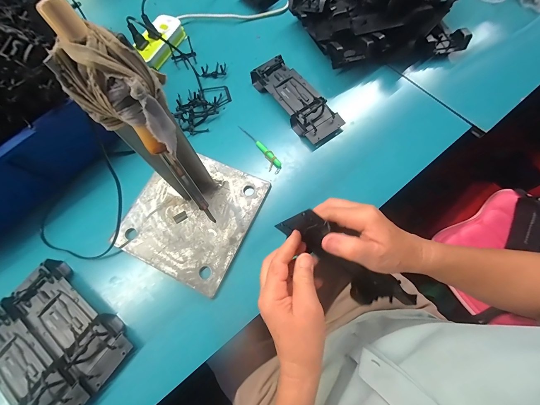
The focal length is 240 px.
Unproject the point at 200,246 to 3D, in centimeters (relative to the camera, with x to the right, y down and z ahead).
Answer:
(-10.7, 6.7, 37.0)

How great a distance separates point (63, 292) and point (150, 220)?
149mm

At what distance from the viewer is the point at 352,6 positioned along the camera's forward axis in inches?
18.75

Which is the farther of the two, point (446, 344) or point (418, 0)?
point (418, 0)

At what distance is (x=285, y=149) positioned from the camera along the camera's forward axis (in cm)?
42.7

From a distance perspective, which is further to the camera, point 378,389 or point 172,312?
point 172,312

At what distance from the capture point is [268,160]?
0.420 meters

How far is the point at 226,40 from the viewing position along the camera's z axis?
522 mm

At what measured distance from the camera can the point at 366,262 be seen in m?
0.252

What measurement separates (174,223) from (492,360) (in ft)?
1.296

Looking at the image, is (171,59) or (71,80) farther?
(171,59)

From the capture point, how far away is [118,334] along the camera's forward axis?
0.327 m

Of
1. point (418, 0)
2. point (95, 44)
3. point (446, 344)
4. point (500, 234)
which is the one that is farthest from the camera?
point (500, 234)

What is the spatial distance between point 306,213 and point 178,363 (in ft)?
0.918

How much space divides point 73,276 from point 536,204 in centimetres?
93.8

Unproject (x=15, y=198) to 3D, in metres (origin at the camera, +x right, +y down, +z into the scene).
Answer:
(-0.390, -0.005, 0.371)

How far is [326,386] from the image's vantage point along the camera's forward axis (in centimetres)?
34.3

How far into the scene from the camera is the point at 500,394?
17.9 centimetres

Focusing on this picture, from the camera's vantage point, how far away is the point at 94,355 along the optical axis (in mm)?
336

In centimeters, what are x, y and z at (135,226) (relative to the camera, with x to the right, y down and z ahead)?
(-21.6, 3.9, 38.9)

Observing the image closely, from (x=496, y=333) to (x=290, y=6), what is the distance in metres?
0.601

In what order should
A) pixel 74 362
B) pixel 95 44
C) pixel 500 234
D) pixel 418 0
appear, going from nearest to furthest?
pixel 95 44 → pixel 74 362 → pixel 418 0 → pixel 500 234

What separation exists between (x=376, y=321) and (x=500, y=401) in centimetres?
21.7
